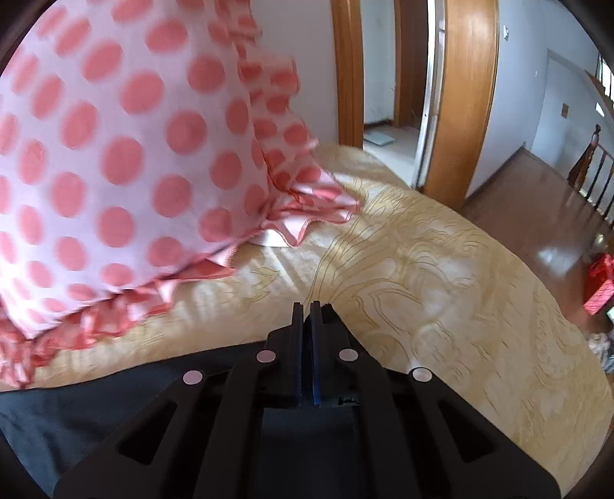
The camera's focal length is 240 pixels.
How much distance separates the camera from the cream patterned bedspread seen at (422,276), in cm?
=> about 15.4 centimeters
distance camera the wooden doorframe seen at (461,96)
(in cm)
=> about 81.9 centimeters
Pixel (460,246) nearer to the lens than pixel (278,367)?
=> no
